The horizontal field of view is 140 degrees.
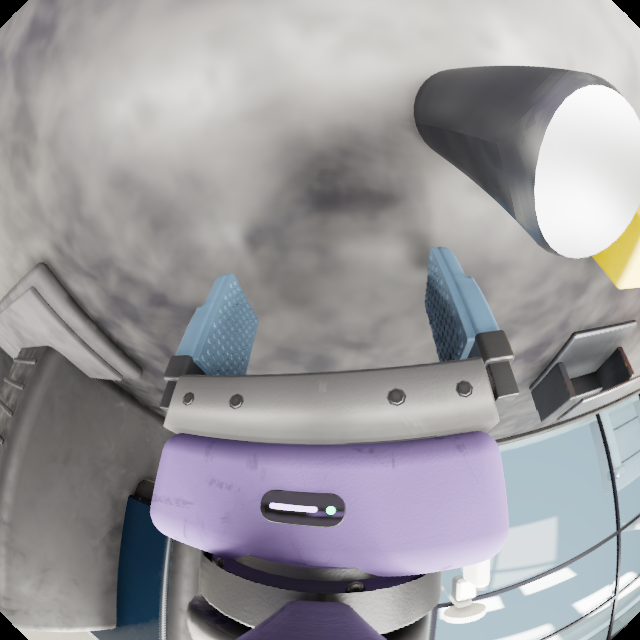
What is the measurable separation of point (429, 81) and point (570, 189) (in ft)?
0.241

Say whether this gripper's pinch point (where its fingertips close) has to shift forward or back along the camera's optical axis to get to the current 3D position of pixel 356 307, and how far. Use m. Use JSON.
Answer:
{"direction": "forward", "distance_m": 0.038}

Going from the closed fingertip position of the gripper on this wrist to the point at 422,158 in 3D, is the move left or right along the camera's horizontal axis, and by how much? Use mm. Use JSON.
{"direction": "right", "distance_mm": 38}

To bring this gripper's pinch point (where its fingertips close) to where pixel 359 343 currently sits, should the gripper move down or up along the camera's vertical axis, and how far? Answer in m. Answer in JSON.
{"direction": "down", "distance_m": 0.034}

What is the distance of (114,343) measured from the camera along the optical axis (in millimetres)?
221

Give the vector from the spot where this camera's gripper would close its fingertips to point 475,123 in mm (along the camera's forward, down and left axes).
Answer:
(-91, -28, -28)

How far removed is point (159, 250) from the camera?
13.8cm

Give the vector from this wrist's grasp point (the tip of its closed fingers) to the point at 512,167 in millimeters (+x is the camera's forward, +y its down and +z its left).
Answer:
(-97, -12, -28)

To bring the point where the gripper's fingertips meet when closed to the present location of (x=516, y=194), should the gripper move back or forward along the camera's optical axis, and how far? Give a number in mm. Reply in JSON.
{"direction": "back", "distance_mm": 95}

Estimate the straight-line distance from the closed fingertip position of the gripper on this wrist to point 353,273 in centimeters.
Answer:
2.4

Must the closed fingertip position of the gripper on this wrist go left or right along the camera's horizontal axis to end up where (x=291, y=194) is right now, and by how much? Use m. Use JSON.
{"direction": "left", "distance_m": 0.020}

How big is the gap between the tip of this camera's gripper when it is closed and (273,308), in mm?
58

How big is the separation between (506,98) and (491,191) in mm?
25

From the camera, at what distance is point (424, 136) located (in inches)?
3.15

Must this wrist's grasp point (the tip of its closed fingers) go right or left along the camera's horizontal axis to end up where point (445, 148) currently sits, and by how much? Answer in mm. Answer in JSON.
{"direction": "right", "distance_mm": 34}

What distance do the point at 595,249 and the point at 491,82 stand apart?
46 mm

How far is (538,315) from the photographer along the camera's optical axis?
6.33 inches

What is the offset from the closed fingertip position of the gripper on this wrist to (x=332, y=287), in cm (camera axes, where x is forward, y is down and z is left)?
(2.6, -0.3, -0.1)

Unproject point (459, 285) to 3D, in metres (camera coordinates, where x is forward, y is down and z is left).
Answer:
(0.088, -0.013, -0.052)

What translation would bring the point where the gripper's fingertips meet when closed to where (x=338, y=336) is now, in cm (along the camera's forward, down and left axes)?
(6.2, 2.8, -0.7)
